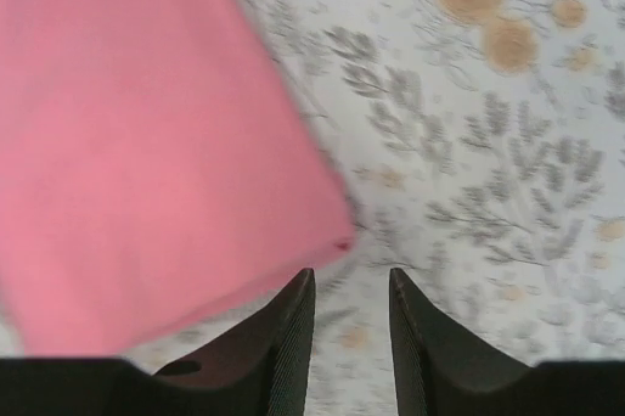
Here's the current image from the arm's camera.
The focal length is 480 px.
Q1. By how much should the gripper move forward to bring its tips level with the pink cloth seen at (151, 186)? Give it in centimetres. A rough figure will do. Return JSON.
A1. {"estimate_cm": 10}

Q2. How far is the pink cloth displaced sideways from the gripper fingers? Give it in centimetres. A rough figure will do. Return JSON. Positive means right.
A2. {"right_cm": -11}

